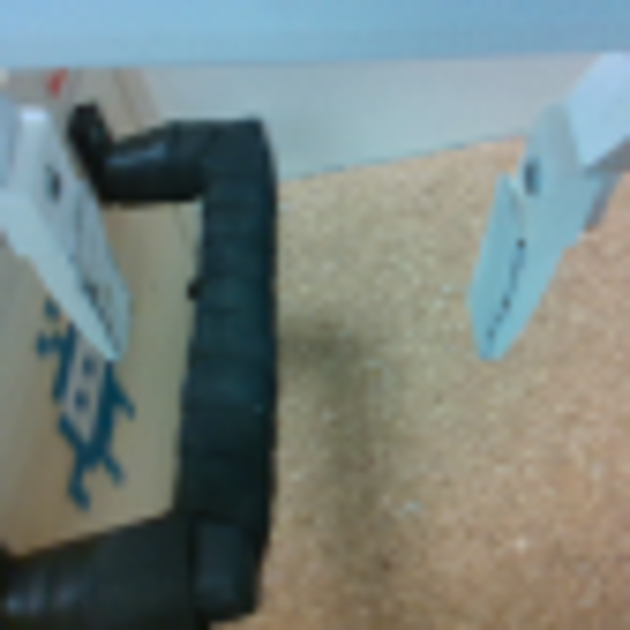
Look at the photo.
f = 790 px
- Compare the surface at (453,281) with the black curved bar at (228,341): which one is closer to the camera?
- the black curved bar at (228,341)
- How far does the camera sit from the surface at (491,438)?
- 0.384 metres
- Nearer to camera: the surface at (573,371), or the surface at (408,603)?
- the surface at (408,603)
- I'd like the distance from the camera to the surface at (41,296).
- 0.280 metres
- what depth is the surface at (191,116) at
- 0.538 metres
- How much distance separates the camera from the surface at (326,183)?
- 0.543 metres
